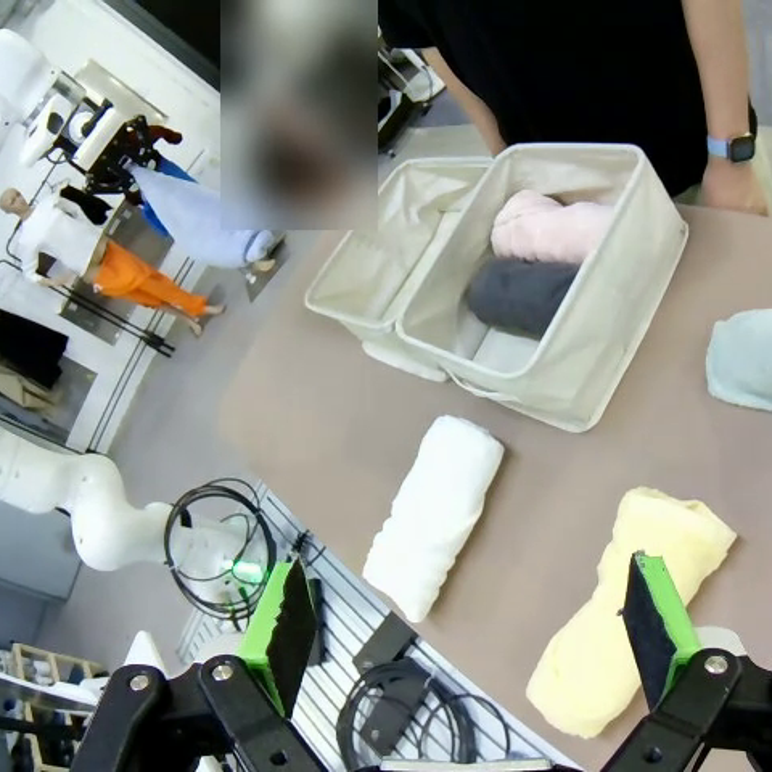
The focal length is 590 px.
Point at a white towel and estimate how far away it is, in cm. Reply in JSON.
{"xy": [438, 502], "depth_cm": 61.0}
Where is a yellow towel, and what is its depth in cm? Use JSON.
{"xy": [586, 679], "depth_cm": 44.0}
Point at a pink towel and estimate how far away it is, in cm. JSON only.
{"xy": [534, 229], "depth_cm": 62.8}
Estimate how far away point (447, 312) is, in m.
0.71
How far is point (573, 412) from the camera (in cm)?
58.2
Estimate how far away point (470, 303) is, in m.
0.71
